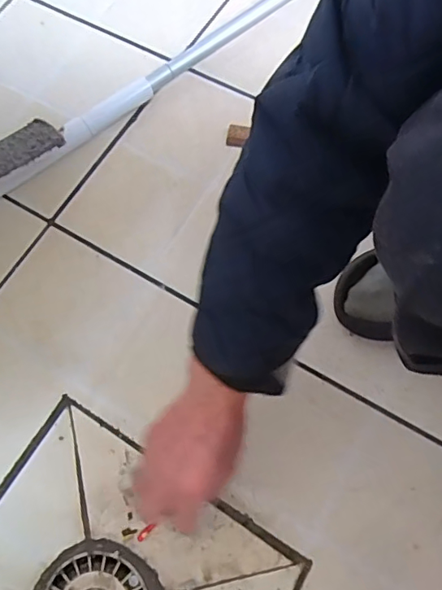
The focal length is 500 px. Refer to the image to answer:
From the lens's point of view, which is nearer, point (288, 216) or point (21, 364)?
point (288, 216)

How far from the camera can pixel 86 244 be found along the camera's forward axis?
24.45 inches

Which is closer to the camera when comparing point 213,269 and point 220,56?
point 213,269

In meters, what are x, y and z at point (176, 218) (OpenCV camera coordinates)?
(-0.058, -0.097, 0.635)

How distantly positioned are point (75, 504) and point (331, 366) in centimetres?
31.7

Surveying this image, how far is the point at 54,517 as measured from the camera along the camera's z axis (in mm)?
505

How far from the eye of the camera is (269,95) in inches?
13.11

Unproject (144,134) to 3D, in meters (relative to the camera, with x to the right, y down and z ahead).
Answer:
(-0.107, -0.220, 0.689)

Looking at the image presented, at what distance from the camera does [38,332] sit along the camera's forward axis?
566mm

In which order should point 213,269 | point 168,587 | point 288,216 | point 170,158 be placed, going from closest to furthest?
point 288,216
point 213,269
point 168,587
point 170,158

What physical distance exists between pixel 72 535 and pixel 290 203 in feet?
1.326

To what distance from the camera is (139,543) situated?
19.56 inches

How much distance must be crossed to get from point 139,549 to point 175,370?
19.2 centimetres

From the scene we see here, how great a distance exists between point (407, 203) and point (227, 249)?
0.559 ft

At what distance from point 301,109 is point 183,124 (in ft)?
1.383

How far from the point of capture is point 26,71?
2.366 ft

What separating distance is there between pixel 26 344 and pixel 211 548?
0.989 feet

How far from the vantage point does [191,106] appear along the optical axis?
70.9 centimetres

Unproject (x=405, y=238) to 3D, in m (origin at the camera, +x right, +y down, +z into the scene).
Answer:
(0.080, -0.024, 0.224)

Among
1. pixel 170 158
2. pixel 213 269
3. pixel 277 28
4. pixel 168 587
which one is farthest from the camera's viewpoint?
pixel 277 28

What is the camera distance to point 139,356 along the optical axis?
575 millimetres

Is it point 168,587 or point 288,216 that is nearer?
point 288,216

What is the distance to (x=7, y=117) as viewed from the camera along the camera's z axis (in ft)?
2.291
